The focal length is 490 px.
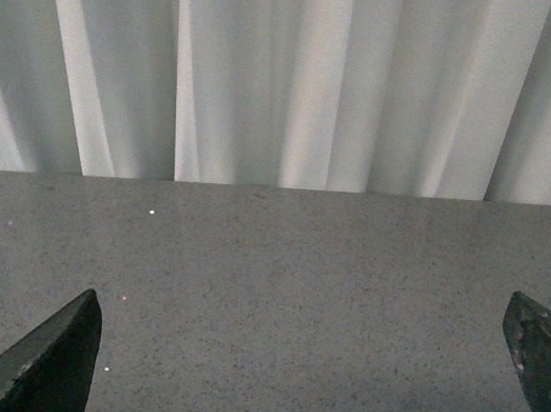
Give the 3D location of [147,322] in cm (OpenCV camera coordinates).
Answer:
(-12.0, 11.0, 44.9)

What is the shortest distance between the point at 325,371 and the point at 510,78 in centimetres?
41.0

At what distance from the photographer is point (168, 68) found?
0.62 metres

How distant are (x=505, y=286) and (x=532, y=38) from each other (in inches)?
11.04

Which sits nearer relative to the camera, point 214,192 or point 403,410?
point 403,410

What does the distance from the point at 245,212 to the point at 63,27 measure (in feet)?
1.01

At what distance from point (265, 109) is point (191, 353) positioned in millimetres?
351

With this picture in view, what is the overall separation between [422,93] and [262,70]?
0.21m

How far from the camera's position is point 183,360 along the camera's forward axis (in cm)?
41.4

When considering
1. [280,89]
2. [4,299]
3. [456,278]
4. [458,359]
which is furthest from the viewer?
[280,89]

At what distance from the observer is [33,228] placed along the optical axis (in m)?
0.56

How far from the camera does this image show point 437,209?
0.66 m

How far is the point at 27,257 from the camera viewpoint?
0.52 meters

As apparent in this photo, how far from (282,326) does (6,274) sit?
29.3 centimetres

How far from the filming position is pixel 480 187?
26.60 inches

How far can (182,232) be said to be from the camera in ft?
1.89

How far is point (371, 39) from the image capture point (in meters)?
0.56

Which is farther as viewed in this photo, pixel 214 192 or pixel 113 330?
pixel 214 192

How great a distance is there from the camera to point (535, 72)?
59.9 cm

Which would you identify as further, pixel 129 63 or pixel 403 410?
pixel 129 63

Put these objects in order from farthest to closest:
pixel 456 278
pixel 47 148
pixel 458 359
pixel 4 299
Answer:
1. pixel 47 148
2. pixel 456 278
3. pixel 4 299
4. pixel 458 359

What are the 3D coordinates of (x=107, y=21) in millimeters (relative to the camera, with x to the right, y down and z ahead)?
(-196, -216, 555)

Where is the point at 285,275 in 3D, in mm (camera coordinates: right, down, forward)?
(11, 75, 520)
